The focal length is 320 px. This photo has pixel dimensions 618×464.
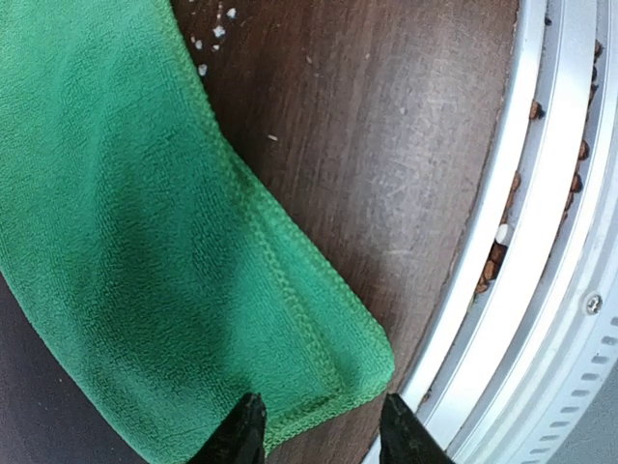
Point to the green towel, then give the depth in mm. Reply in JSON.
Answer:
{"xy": [145, 242], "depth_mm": 105}

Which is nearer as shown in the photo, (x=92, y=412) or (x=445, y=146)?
(x=445, y=146)

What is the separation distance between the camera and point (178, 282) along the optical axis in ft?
0.35

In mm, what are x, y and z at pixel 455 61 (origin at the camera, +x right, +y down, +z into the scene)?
(48, -63, 94)

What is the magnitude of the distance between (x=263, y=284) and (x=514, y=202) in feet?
0.32

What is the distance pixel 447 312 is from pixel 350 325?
39mm

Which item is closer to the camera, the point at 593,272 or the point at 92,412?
the point at 593,272

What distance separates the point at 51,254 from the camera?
99mm

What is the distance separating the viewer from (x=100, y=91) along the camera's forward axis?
94 millimetres

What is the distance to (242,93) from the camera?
0.325ft

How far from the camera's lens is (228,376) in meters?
0.11

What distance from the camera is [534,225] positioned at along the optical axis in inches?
4.23

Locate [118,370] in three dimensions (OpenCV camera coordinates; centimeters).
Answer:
(-8.0, 5.2, 10.7)

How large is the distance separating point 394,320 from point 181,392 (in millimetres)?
88

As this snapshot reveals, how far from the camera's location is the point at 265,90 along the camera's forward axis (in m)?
0.10

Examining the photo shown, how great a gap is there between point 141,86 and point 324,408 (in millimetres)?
136

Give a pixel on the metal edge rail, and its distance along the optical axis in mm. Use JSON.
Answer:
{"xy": [541, 290], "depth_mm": 113}

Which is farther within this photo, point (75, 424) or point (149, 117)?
point (75, 424)

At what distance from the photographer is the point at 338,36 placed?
0.09 m
